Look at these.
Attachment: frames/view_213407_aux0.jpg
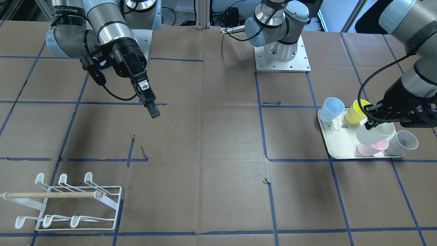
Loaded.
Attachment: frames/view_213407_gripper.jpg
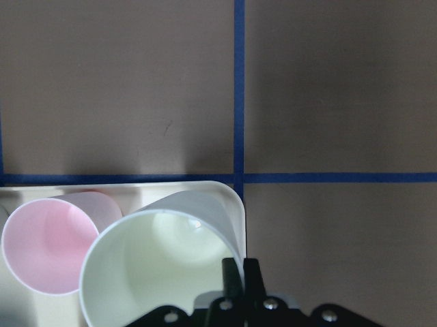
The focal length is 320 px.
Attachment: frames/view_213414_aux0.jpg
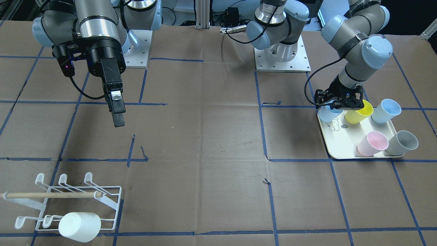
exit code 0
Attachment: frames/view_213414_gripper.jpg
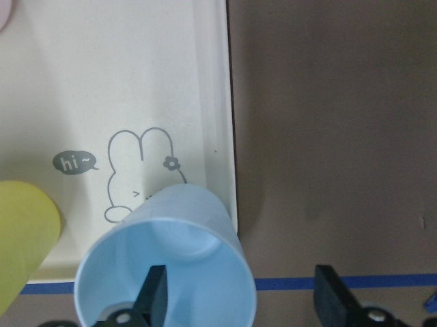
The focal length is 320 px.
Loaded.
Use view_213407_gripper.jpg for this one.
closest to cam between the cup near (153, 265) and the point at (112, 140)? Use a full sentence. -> The cup near (153, 265) and the point at (112, 140) differ in depth, and the closer of them is the cup near (153, 265).
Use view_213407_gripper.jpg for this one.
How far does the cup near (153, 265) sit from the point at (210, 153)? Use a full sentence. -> Taking depth into account, the point at (210, 153) and the cup near (153, 265) are 133 millimeters apart.
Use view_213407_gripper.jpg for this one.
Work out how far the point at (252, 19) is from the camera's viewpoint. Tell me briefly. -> The point at (252, 19) is at a depth of 298 millimeters.
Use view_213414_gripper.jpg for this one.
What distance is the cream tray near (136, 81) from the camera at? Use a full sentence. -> The z-distance from the camera to the cream tray near (136, 81) is 194 millimeters.
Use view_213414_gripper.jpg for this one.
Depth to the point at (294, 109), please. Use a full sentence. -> Seen from the camera, the point at (294, 109) lies at a depth of 199 millimeters.
